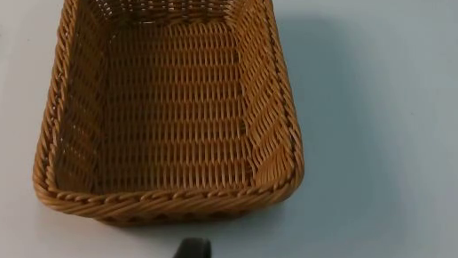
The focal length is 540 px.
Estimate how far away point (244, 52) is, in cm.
54.2
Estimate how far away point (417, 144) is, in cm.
49.6
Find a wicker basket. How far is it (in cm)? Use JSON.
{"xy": [169, 124], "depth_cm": 49.5}
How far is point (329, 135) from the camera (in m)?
0.50
